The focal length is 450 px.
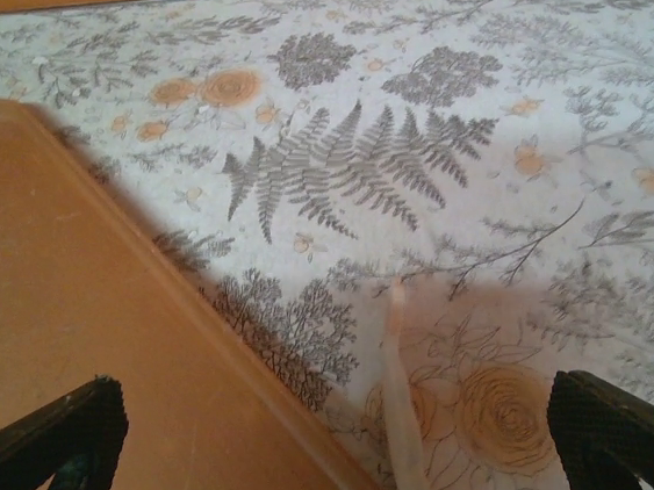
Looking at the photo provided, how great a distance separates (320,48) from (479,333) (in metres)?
0.224

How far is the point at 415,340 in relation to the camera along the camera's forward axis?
0.188m

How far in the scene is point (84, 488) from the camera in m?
0.082

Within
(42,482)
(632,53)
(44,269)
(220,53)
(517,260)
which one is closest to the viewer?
(42,482)

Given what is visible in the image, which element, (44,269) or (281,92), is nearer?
(44,269)

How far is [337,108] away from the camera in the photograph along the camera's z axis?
0.900 ft

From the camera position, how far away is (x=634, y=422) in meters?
0.070

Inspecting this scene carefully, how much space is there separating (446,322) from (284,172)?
0.119 metres

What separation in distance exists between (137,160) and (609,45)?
298 mm

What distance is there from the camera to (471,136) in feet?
0.817

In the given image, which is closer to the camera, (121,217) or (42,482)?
(42,482)

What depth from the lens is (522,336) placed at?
0.601ft

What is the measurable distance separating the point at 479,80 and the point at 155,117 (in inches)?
8.05

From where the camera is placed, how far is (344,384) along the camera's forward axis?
18.0 cm

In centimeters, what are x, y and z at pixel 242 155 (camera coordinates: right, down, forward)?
(-4.9, -5.2, 26.1)

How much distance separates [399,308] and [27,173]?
235 millimetres

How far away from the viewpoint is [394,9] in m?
0.329

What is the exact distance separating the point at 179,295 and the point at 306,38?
0.689 feet

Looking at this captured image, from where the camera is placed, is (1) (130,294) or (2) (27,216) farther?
(2) (27,216)

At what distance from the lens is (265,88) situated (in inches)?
11.54

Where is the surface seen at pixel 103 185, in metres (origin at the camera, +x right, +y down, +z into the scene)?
(-0.129, -0.035, 0.261)

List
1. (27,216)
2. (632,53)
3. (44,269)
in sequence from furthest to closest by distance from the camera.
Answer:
1. (632,53)
2. (27,216)
3. (44,269)

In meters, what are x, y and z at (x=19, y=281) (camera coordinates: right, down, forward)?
(-0.154, 0.018, 0.224)
